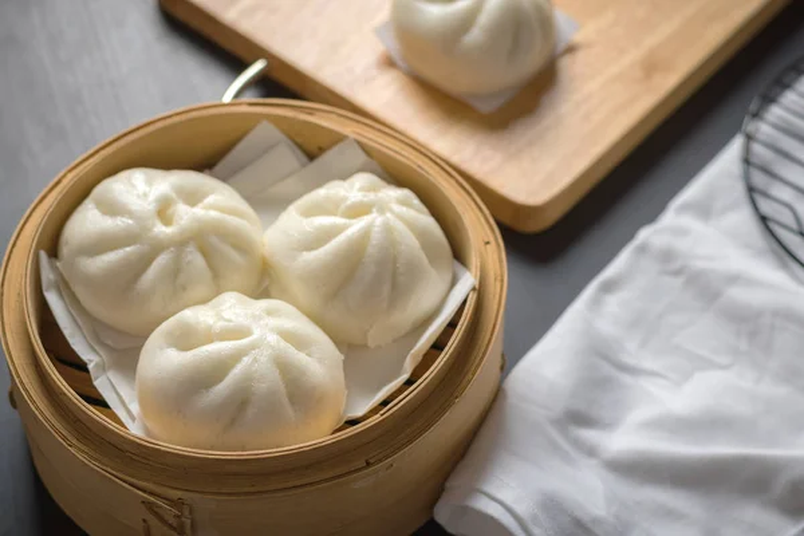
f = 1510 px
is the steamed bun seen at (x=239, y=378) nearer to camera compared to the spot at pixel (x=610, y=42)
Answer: Yes.
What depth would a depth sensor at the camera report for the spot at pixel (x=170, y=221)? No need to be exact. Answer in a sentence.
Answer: The spot at pixel (x=170, y=221) appears at a camera distance of 0.66 meters.
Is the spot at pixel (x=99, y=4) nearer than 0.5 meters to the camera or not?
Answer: No.
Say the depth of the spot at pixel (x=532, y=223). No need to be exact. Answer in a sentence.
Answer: From the lens, the spot at pixel (x=532, y=223) is about 0.76 meters away.
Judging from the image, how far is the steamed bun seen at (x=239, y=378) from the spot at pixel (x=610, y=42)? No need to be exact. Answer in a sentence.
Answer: Taking depth into account, the steamed bun seen at (x=239, y=378) and the spot at pixel (x=610, y=42) are 0.34 meters apart.
